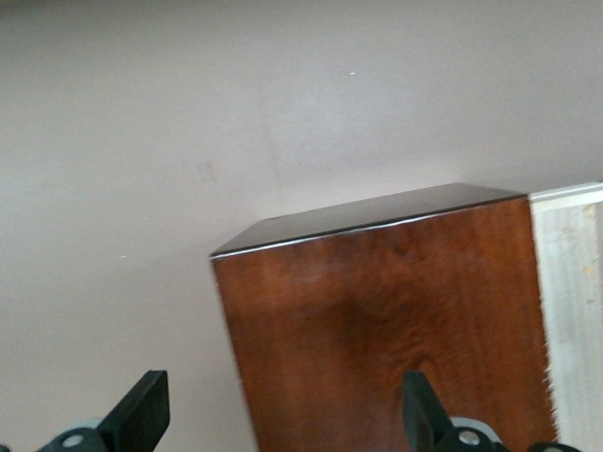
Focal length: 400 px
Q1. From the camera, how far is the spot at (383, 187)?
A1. approx. 50.9 cm

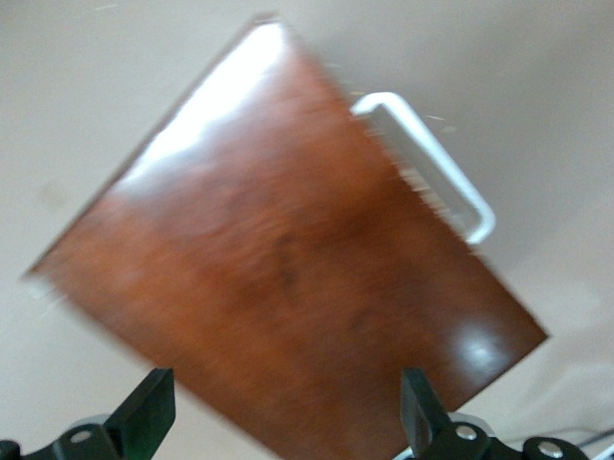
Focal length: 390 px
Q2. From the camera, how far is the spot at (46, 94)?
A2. approx. 44.3 cm

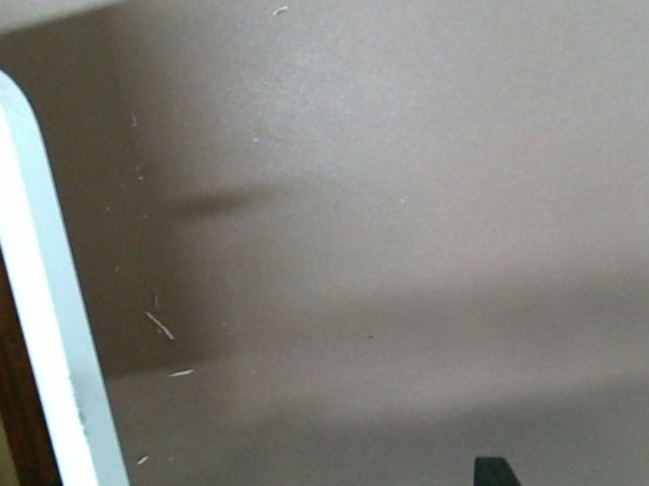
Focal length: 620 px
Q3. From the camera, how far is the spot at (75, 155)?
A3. approx. 28.1 cm

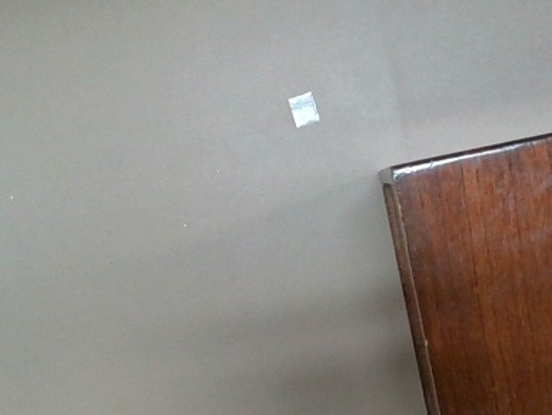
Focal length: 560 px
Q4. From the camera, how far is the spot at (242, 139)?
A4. approx. 55.8 cm

